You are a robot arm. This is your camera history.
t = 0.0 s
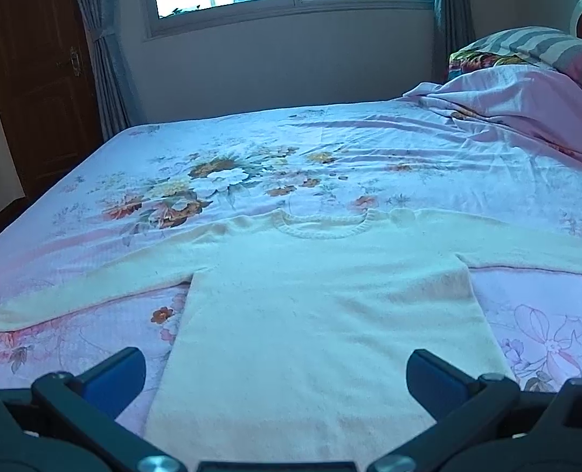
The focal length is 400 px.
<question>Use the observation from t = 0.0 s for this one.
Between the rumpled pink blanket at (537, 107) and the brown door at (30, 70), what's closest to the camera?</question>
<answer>rumpled pink blanket</answer>
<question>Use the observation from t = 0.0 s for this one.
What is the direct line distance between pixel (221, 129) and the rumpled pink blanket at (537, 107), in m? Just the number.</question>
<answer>1.0</answer>
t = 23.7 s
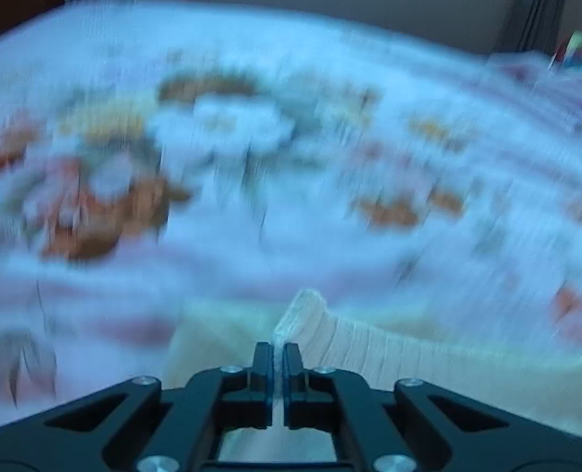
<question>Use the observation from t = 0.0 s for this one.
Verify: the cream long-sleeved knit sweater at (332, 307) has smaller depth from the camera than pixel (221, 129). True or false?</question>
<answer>true</answer>
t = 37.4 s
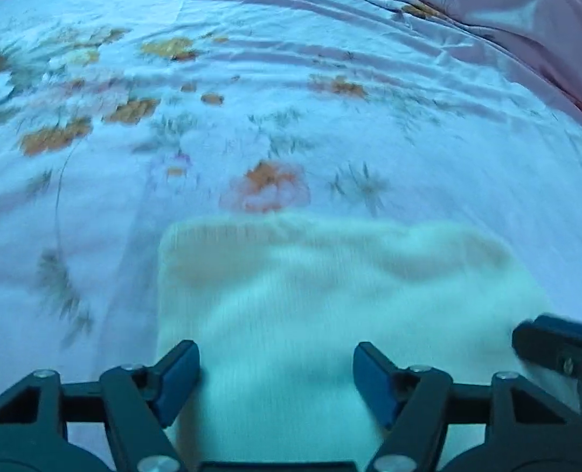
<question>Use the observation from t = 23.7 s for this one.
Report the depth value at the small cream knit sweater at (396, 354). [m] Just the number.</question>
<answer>0.2</answer>
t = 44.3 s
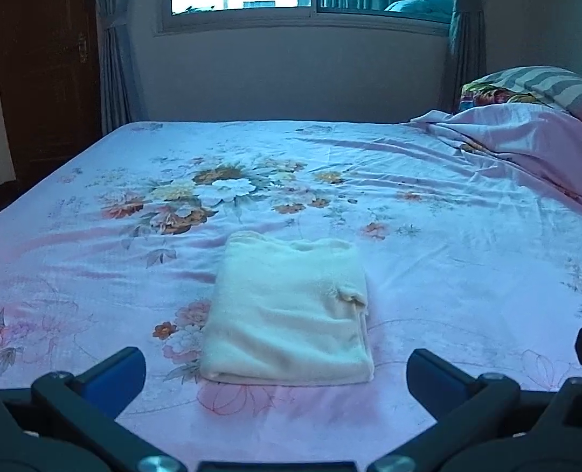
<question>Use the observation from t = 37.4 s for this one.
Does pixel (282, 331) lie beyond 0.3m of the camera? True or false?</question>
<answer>false</answer>
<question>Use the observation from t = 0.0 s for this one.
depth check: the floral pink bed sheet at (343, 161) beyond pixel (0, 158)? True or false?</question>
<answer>false</answer>
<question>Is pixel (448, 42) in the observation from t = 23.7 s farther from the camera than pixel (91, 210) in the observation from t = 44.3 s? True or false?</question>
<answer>true</answer>
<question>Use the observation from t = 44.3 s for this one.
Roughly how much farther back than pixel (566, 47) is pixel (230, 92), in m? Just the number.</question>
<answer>0.6</answer>
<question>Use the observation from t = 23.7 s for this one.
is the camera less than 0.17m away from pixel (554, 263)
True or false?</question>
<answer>false</answer>
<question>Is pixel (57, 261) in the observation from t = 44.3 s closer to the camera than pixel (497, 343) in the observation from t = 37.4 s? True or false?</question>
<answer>false</answer>
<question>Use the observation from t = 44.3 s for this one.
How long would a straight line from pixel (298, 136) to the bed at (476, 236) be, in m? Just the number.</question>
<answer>0.7</answer>
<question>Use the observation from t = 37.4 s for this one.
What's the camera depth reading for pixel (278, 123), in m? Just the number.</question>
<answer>0.3</answer>
